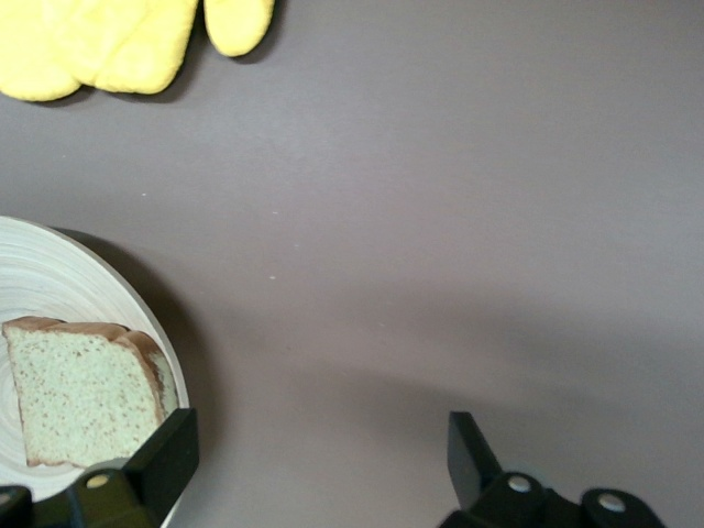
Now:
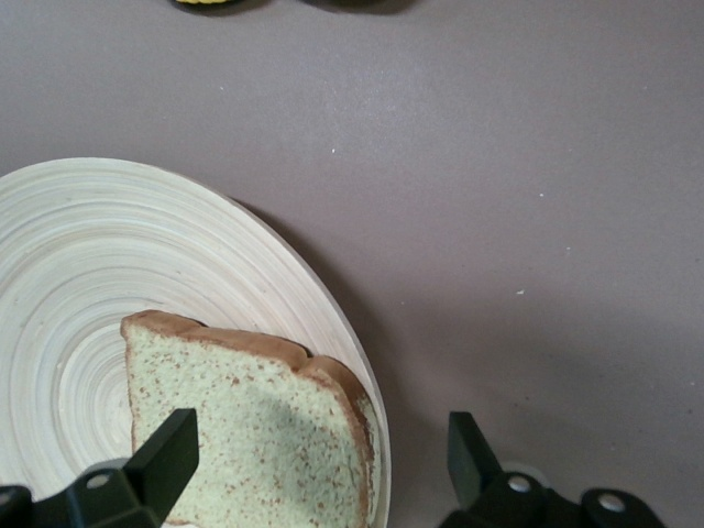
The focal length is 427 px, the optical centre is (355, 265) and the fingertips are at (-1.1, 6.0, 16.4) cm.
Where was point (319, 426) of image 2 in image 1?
[127, 373]
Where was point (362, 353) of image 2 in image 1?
[156, 325]
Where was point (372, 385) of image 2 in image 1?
[164, 344]
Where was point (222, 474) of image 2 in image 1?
[79, 420]
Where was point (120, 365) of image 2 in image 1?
[8, 359]
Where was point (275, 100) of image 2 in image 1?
[101, 163]
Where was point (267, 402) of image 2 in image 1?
[98, 364]
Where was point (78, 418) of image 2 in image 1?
out of view
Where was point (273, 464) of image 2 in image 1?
[107, 406]
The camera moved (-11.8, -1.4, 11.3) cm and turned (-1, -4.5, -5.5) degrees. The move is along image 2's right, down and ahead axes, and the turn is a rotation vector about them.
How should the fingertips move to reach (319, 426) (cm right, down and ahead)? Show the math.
Same point in image 1: (127, 373)
Lens distortion: small
Without the rotation = (127, 373) rotated by (1, 4.5, 5.5) degrees = (161, 341)
Parallax in x = 161 - 319 = -158 px
Pixels from centre = 161 - 355 = -194 px
Depth = (focal length * move right - pixels from centre * move ahead) / parallax = (427 * (-11.8) - (-194) * 11.3) / (-158) = (-5038.6 - (-2192.2)) / (-158) = -2846.4 / (-158) = 18.0 cm
Right of the camera = (x - centre x) * depth / focal length = (319 - 355) * 18.0 / 427 = -1.5 cm
Down from the camera = (y - centre y) * depth / focal length = (426 - 265) * 18.0 / 427 = 6.8 cm
Offset = (right, down, depth) - fingertips = (-1.5, 6.8, 18.0) - (-1.1, 6.0, 16.4) = (-0.4, 0.8, 1.6) cm
Is that point where the fingertips would close? no
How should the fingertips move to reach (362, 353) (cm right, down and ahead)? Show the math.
Same point in image 1: (156, 325)
Lens distortion: small
Without the rotation = (156, 325) rotated by (1, 4.5, 5.5) degrees = (191, 298)
Parallax in x = 191 - 362 = -171 px
Pixels from centre = 191 - 355 = -164 px
Depth = (focal length * move right - pixels from centre * move ahead) / parallax = (427 * (-11.8) - (-164) * 11.3) / (-171) = (-5038.6 - (-1853.2)) / (-171) = -3185.4 / (-171) = 18.6 cm
Right of the camera = (x - centre x) * depth / focal length = (362 - 355) * 18.6 / 427 = 0.3 cm
Down from the camera = (y - centre y) * depth / focal length = (353 - 265) * 18.6 / 427 = 3.8 cm
Offset = (right, down, depth) - fingertips = (0.3, 3.8, 18.6) - (-1.1, 6.0, 16.4) = (1.4, -2.2, 2.2) cm
Is that point where the fingertips would close? no
